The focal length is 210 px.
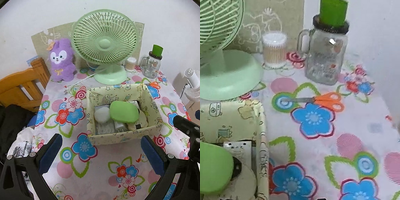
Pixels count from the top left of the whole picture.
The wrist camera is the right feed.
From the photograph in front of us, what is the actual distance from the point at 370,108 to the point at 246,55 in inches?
11.90

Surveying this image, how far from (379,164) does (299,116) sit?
171 millimetres

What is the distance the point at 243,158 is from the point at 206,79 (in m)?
0.220

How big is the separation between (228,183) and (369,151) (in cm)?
24.6

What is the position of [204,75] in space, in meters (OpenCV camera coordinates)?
(-0.204, -0.059, 0.431)

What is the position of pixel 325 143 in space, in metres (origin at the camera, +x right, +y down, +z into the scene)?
(0.045, 0.072, 0.361)

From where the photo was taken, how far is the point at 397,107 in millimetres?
795

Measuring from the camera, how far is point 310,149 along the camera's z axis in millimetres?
349

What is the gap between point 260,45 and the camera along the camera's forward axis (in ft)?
1.762

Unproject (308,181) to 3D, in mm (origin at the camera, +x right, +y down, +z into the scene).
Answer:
(16, 120, 308)

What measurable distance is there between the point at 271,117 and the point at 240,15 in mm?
192

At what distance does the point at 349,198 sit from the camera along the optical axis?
0.969ft

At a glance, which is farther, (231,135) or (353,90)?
(353,90)

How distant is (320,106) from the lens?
424mm

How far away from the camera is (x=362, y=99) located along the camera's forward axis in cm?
45.6

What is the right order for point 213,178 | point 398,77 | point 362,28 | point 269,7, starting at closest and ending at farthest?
point 213,178 < point 269,7 < point 362,28 < point 398,77

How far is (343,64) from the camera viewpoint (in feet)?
1.780

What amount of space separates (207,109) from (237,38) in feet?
0.984

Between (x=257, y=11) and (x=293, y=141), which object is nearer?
(x=293, y=141)

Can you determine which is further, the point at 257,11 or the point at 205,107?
the point at 257,11

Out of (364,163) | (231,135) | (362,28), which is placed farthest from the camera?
(362,28)

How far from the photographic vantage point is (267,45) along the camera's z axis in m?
0.459

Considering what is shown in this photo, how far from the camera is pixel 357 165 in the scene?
0.338 m
